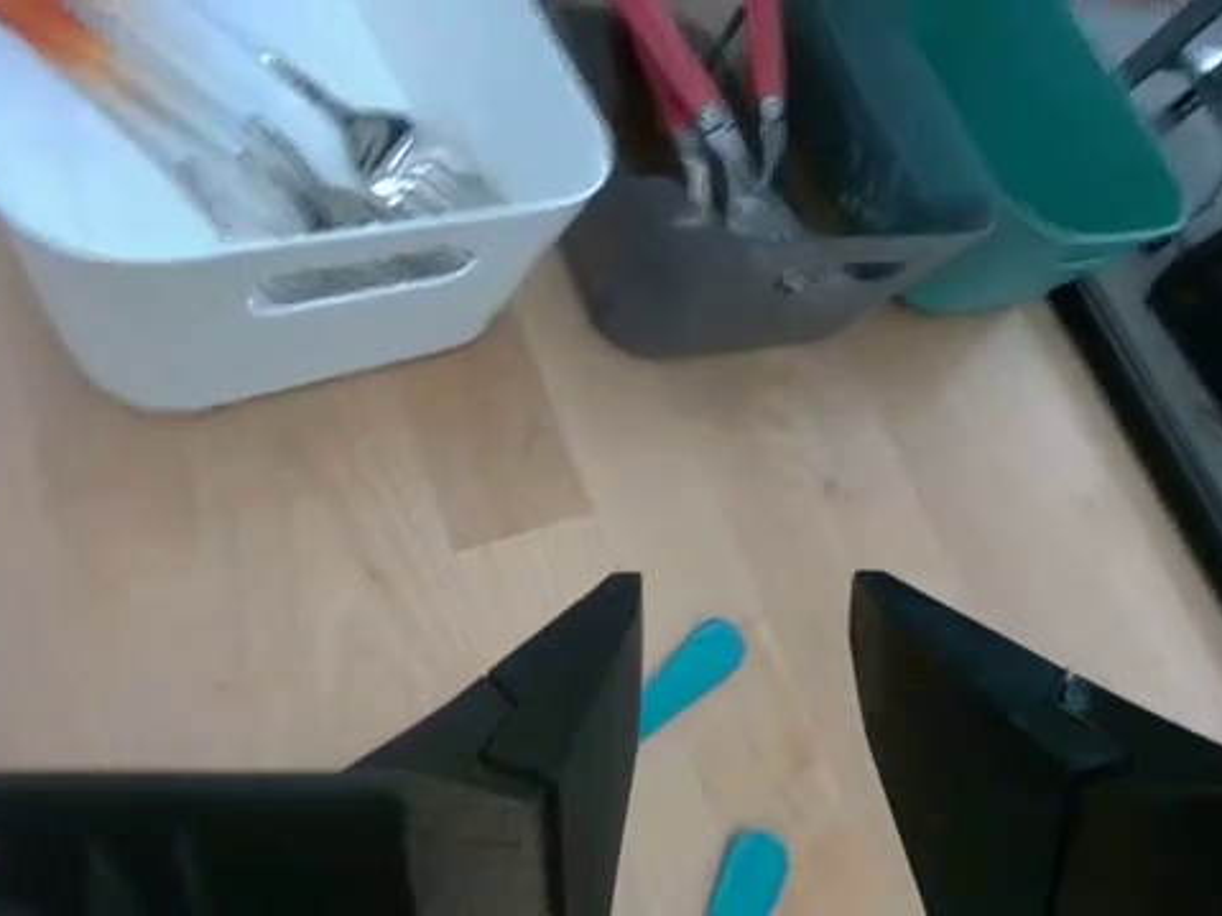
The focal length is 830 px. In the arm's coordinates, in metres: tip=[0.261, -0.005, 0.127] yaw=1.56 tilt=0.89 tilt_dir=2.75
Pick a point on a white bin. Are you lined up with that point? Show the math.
White bin: pixel (182, 338)
Where the gripper would land, going straight down: (490, 728)
Offset right in the image ≈ -0.089 m
Offset up in the image ≈ 0.074 m
Image right, in the arm's axes = (cos(yaw), sin(yaw)) = (cos(1.56), sin(1.56)) = (0.011, 1.000)
Image up, in the arm's axes = (-sin(yaw), cos(yaw)) = (-1.000, 0.011)
Move = offset right · image right + offset up · image up = -0.089 · (0.011, 1.000) + 0.074 · (-1.000, 0.011) = (-0.075, -0.088) m
Target = tip + move = (0.261, -0.005) + (-0.075, -0.088) = (0.186, -0.093) m
Distance to move = √((-0.075)² + (-0.088)²) = 0.116 m
Lined up (within 0.02 m)? 0.116 ≥ 0.02, so no
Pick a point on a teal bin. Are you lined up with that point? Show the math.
Teal bin: pixel (1082, 184)
Where the gripper would land, going straight down: (490, 728)
Offset right in the image ≈ 0.266 m
Offset up in the image ≈ 0.272 m
Image right, in the arm's axes = (cos(yaw), sin(yaw)) = (cos(1.56), sin(1.56)) = (0.011, 1.000)
Image up, in the arm's axes = (-sin(yaw), cos(yaw)) = (-1.000, 0.011)
Move = offset right · image right + offset up · image up = 0.266 · (0.011, 1.000) + 0.272 · (-1.000, 0.011) = (-0.269, 0.269) m
Target = tip + move = (0.261, -0.005) + (-0.269, 0.269) = (-0.008, 0.264) m
Distance to move = √((-0.269)² + 0.269²) = 0.380 m
Lined up (within 0.02 m)? 0.380 ≥ 0.02, so no
